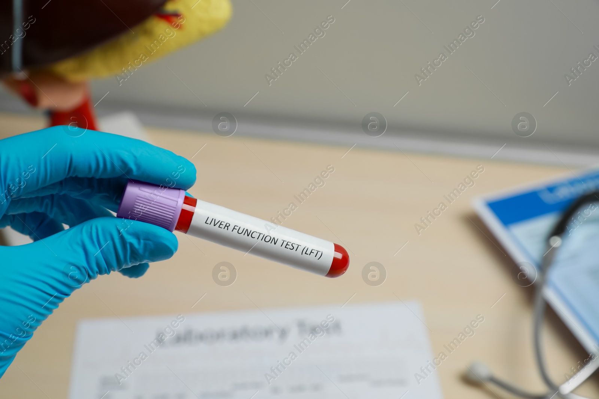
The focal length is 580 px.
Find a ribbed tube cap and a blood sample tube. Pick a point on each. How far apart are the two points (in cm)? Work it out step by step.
Ribbed tube cap: pixel (151, 204), depth ~ 19.6 cm
Blood sample tube: pixel (230, 228), depth ~ 19.7 cm
Offset across the image ~ 2.8 cm
Depth offset = 19.7 - 19.6 = 0.1 cm
Distance = sqrt(offset across the image**2 + depth offset**2) = sqrt(2.8**2 + 0.1**2) = 2.8 cm
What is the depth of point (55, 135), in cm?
20.1
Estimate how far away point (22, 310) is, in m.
0.191
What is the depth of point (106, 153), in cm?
20.0
